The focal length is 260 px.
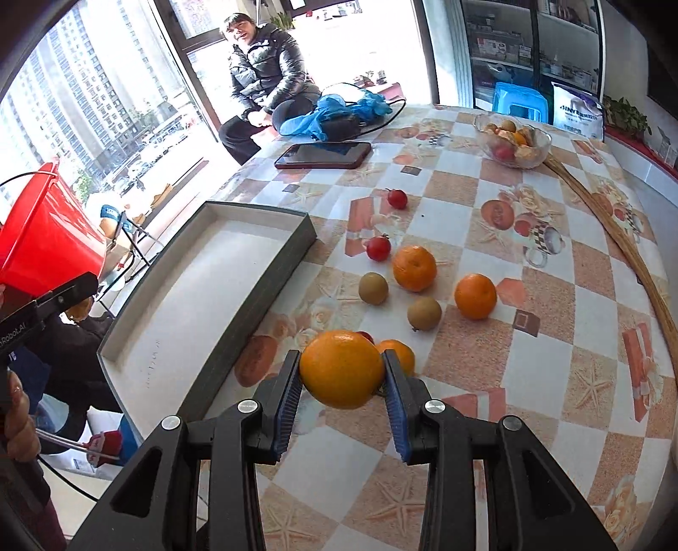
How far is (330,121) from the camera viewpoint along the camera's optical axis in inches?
15.72

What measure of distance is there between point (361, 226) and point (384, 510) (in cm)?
26.7

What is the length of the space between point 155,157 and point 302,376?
7.841ft

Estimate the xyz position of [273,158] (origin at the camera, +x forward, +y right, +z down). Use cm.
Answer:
(43.6, -12.7, -24.7)

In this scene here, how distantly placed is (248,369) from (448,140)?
0.43 m

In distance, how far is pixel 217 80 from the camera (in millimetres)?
1393

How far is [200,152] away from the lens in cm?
172.5

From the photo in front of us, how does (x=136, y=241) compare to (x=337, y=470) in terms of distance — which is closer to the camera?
(x=337, y=470)

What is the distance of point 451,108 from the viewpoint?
429 millimetres

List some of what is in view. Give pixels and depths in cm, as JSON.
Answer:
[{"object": "loose oranges", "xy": [414, 268], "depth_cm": 20.2}, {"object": "round orange", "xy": [342, 368], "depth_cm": 9.7}, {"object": "tiled-pattern bench", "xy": [551, 339], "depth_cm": 16.4}]

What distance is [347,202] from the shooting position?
0.31 metres

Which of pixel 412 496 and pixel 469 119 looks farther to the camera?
pixel 469 119

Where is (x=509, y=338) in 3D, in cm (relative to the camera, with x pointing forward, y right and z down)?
(17.7, 13.5, 3.9)

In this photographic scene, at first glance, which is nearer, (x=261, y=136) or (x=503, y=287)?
(x=503, y=287)

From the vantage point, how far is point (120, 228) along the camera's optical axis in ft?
3.04

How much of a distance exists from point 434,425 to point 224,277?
0.923ft

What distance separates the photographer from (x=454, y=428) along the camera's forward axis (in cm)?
6.4

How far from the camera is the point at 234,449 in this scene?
0.06 metres
